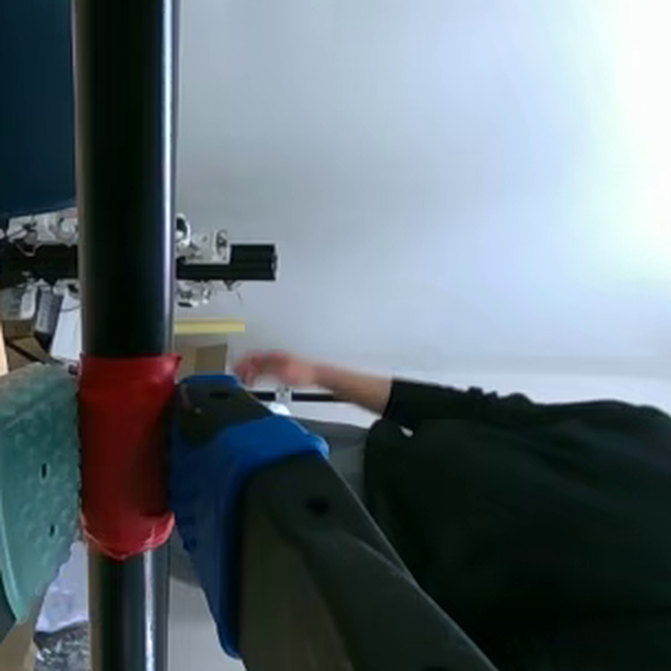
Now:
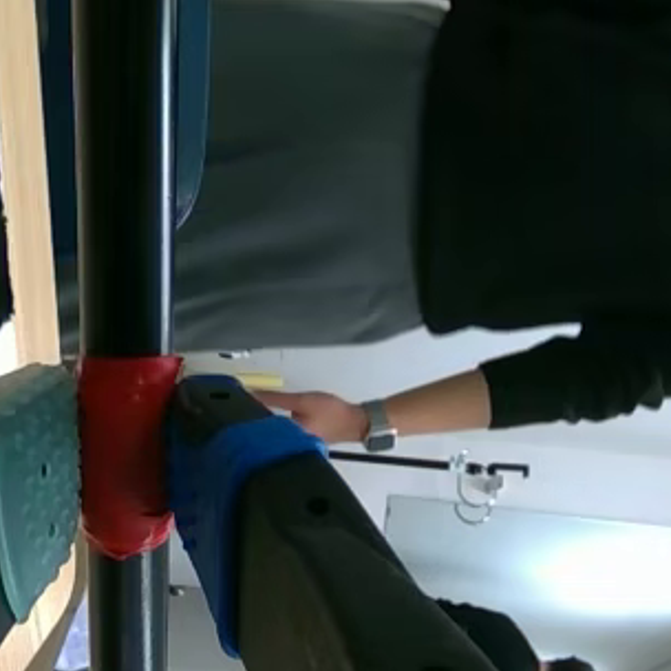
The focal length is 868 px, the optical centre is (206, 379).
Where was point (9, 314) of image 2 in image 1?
out of view
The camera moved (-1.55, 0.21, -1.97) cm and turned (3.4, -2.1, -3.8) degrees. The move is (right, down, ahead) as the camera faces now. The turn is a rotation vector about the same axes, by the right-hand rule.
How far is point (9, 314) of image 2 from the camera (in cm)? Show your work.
In image 1: out of view, so can't triangulate
Depth: about 40.4 cm
